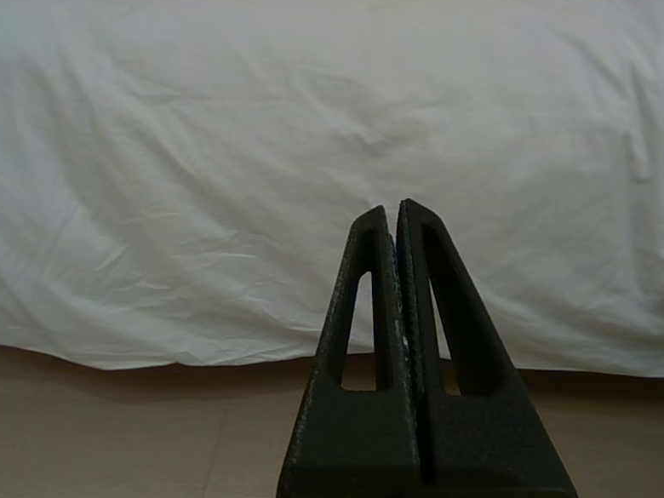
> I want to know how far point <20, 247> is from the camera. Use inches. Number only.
26.1
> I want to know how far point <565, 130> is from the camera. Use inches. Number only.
22.6
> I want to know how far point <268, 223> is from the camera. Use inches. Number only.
25.1
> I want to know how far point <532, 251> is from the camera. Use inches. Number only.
24.4
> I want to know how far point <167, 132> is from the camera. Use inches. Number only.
24.2
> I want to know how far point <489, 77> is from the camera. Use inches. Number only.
23.0
